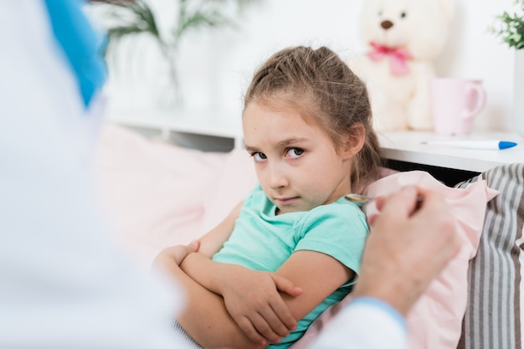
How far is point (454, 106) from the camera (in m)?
1.271
